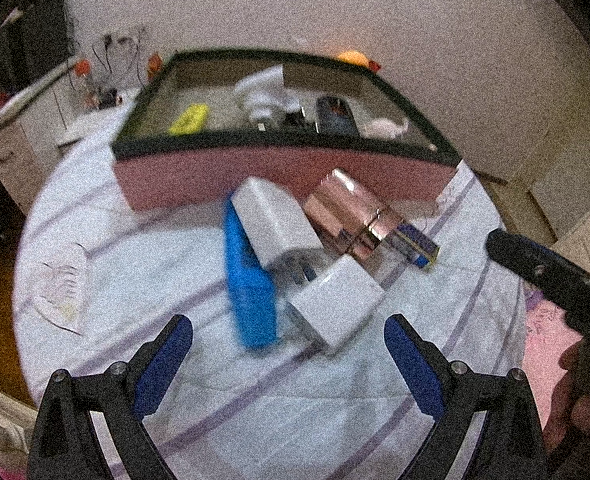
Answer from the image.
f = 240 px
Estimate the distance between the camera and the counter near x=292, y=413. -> 10.0 centimeters
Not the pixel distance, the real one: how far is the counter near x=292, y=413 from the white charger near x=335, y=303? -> 6.3 centimeters
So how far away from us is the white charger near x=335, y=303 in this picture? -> 12.3 centimeters
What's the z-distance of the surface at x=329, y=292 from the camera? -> 12.6 centimeters
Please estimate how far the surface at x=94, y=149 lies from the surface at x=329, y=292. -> 26.0 centimeters
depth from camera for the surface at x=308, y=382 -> 11.1 centimeters
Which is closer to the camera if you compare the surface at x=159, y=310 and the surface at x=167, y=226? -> the surface at x=159, y=310
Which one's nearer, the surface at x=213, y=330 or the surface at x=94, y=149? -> the surface at x=213, y=330
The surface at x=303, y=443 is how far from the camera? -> 9.1 centimeters
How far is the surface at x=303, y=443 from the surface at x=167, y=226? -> 15.4 centimeters
